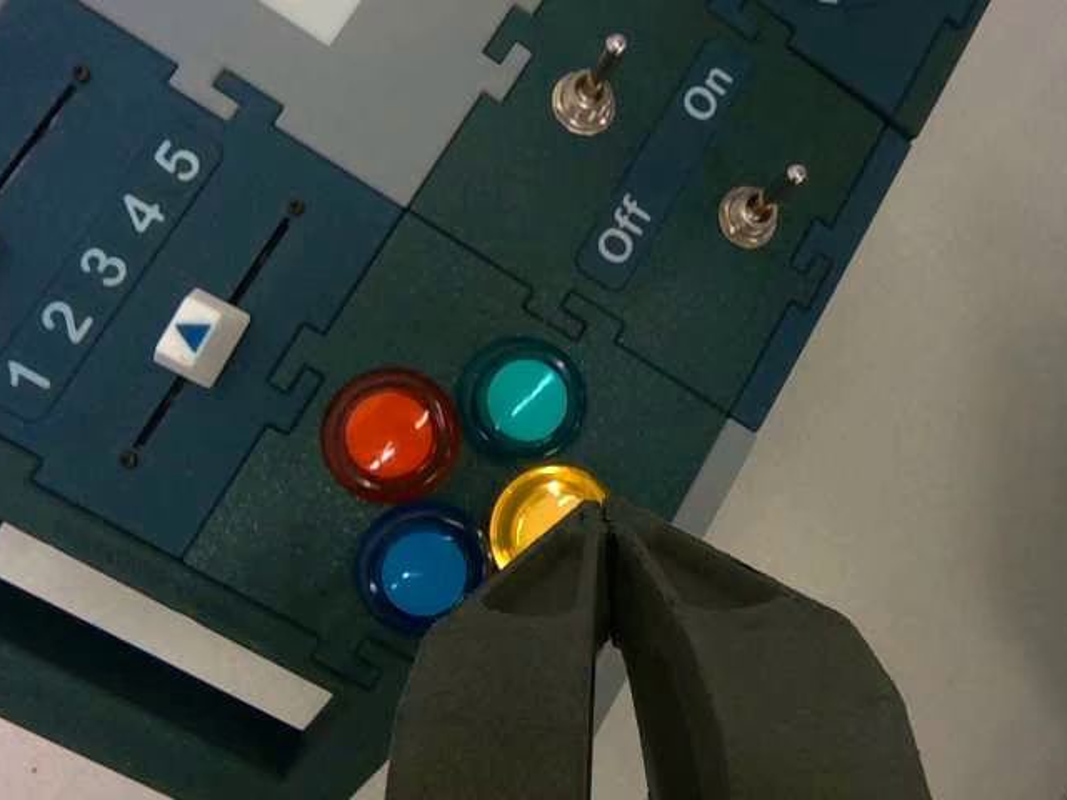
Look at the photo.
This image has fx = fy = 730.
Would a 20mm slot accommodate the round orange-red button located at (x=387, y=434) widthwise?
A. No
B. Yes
A.
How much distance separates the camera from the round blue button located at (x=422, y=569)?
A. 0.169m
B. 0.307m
A.
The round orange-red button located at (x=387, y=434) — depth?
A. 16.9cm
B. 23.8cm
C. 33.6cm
A.
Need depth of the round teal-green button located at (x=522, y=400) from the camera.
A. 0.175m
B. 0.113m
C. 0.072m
A.
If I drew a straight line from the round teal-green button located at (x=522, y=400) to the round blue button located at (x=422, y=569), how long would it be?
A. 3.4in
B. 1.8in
B.
